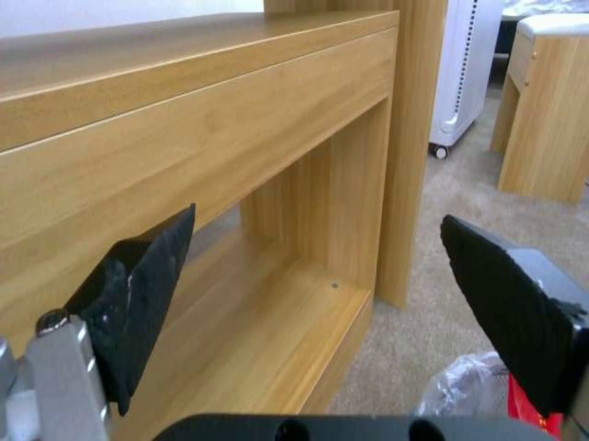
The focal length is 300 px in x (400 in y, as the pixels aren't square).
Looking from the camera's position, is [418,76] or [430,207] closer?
[418,76]

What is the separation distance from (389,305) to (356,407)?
8.91 inches

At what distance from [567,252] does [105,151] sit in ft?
3.446

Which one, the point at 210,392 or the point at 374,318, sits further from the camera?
the point at 374,318

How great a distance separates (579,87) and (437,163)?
0.449m

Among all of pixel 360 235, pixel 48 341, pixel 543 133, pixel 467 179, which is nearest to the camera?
pixel 48 341

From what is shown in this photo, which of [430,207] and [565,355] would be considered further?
[430,207]

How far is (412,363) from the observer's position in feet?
2.011

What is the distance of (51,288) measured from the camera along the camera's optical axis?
159 mm

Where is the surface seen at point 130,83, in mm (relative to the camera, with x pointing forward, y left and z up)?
(169, 92, 59)

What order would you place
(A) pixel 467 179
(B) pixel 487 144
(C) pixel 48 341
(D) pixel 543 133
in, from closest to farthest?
(C) pixel 48 341
(D) pixel 543 133
(A) pixel 467 179
(B) pixel 487 144

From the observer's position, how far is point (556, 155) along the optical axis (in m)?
0.955

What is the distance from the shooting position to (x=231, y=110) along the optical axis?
0.234m

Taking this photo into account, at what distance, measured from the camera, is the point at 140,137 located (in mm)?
183

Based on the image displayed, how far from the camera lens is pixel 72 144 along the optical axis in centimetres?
15.5

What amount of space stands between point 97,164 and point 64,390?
0.133 metres

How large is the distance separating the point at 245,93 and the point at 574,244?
0.993 m

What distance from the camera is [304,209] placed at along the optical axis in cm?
65.7

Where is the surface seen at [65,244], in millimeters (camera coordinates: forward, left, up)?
(161, 123, -9)

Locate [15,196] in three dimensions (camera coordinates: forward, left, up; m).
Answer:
(0.141, 0.132, 0.009)

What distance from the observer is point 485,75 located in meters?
1.464

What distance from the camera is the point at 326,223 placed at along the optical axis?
637 millimetres

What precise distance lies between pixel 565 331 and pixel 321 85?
286 millimetres
